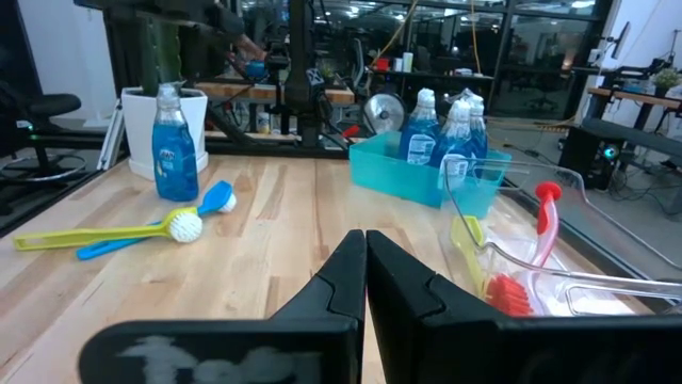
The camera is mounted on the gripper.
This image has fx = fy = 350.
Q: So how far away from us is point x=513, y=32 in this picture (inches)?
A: 154.7 in.
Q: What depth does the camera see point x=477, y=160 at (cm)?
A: 51.8 cm.
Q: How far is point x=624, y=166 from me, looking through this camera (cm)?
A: 313.8 cm.
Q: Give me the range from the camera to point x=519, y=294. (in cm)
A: 29.0 cm.
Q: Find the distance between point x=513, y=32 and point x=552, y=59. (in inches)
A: 22.0 in.
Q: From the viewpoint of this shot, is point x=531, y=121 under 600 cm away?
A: Yes.
